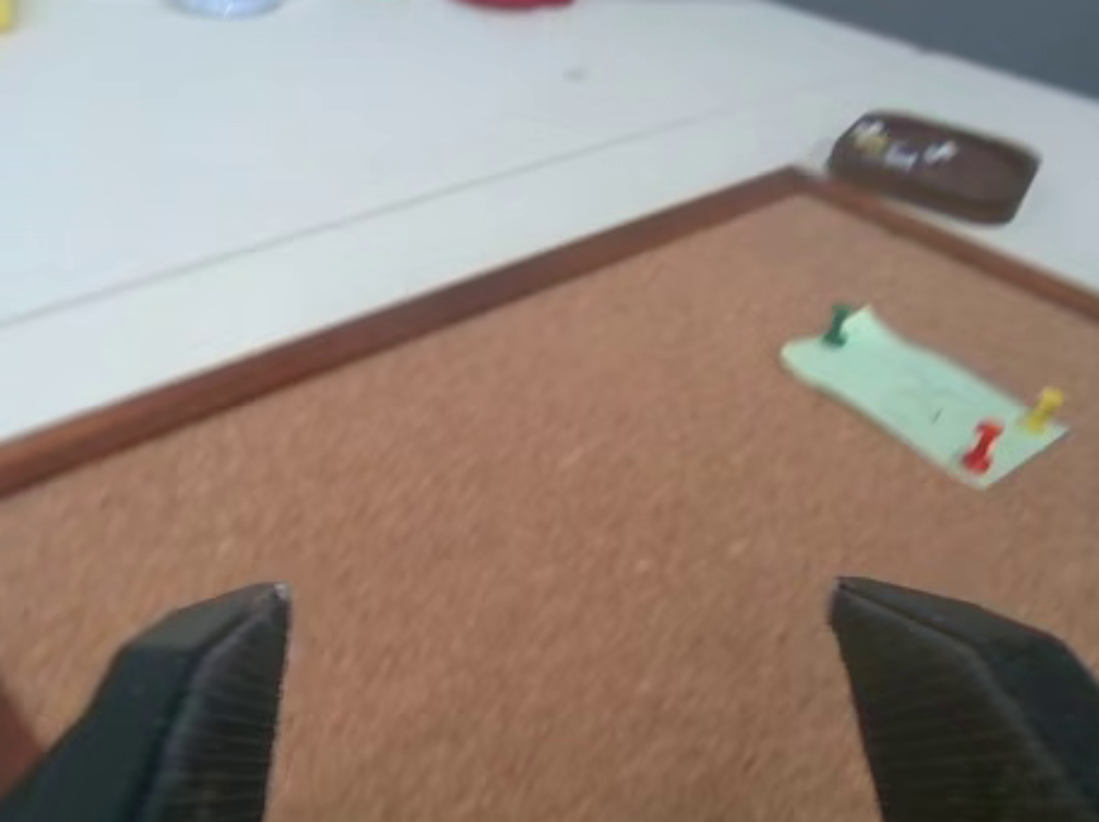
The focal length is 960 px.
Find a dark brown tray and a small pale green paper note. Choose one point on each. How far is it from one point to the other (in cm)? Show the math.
Dark brown tray: at (936, 167), depth: about 44.2 cm
Small pale green paper note: at (905, 388), depth: about 29.0 cm
Offset across the image: about 15.3 cm
Depth offset = 44.2 - 29.0 = 15.2 cm
Distance = sqrt(offset across the image^2 + depth offset^2) = sqrt(15.3^2 + 15.2^2) = 21.6 cm
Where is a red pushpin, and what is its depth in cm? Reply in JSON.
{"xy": [979, 455], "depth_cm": 26.0}
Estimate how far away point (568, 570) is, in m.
0.22
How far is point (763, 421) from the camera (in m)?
0.27
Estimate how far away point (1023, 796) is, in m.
0.07
